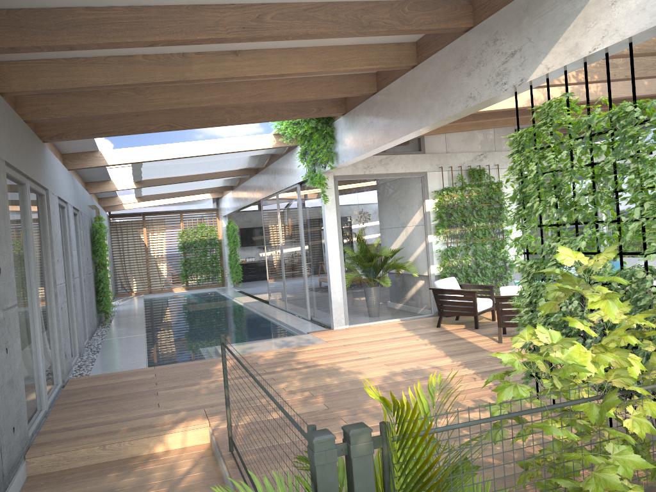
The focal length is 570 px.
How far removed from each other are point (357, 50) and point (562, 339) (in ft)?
15.5

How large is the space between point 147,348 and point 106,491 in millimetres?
5869

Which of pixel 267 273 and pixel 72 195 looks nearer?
pixel 72 195

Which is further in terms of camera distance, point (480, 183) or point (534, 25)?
point (480, 183)

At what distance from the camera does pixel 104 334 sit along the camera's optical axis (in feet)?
37.6

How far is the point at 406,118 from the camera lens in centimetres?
659

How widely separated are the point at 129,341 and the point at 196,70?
6397 millimetres

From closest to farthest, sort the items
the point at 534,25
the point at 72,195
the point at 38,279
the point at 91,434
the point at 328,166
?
1. the point at 534,25
2. the point at 91,434
3. the point at 38,279
4. the point at 328,166
5. the point at 72,195

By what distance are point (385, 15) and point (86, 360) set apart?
685 centimetres

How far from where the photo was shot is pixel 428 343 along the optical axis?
7.95m

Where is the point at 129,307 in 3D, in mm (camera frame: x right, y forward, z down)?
(-5896, 16893, 1819)

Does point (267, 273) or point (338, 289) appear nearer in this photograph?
point (338, 289)

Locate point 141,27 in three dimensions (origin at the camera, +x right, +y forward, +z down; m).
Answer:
(-1.42, 4.31, -1.65)

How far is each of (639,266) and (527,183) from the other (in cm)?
126

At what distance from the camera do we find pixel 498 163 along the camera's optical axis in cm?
1086

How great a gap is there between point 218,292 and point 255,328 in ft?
32.0

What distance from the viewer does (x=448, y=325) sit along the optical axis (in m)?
9.34

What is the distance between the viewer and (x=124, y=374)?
7.50 meters

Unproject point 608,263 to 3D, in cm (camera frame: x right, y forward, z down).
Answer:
(199, 402, 12)

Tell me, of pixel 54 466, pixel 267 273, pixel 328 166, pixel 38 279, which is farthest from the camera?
pixel 267 273

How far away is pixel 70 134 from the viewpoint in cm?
730

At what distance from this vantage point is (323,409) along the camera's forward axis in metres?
5.28

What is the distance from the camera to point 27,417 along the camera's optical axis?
16.1ft
